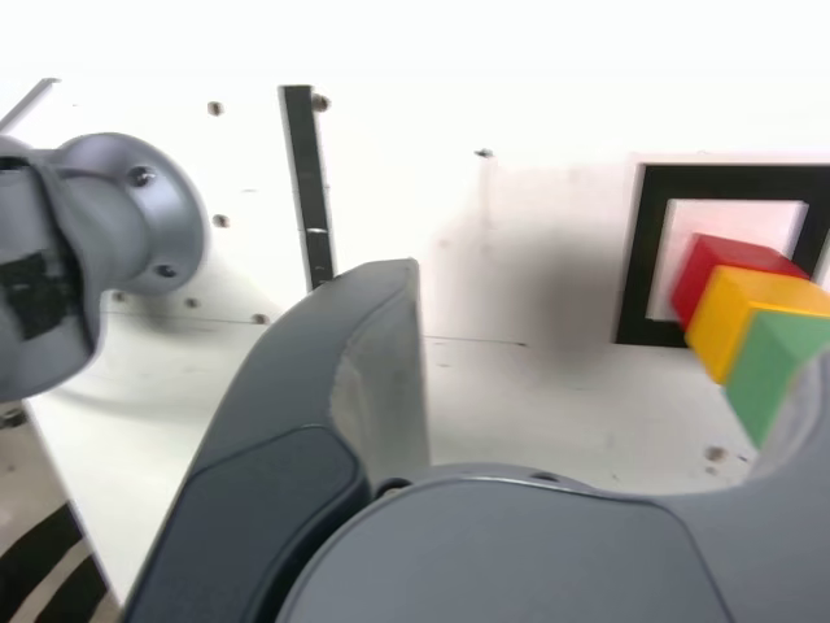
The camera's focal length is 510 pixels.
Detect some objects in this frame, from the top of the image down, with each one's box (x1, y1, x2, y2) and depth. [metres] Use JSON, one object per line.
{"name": "red block", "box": [670, 234, 809, 330], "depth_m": 0.249}
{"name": "yellow block", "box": [686, 266, 830, 384], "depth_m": 0.223}
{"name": "green block", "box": [726, 310, 830, 448], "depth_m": 0.185}

